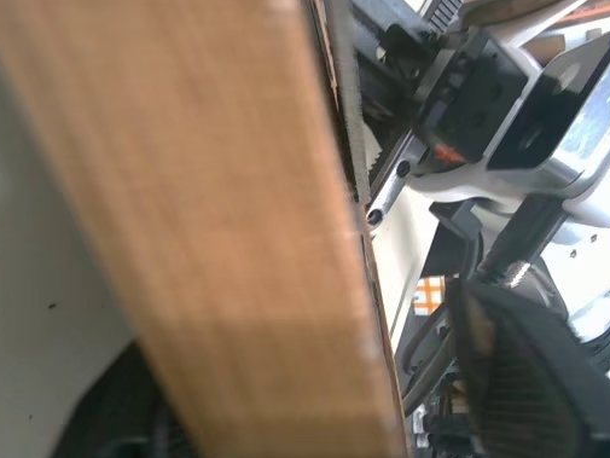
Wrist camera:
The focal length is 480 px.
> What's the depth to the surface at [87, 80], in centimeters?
4.9 cm
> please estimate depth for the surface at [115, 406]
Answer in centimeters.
6.3 cm
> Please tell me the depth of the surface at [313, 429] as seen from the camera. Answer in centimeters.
6.1 cm
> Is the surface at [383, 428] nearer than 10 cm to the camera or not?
yes
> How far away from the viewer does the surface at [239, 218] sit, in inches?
2.1 in
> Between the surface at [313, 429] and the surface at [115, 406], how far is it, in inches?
1.1 in
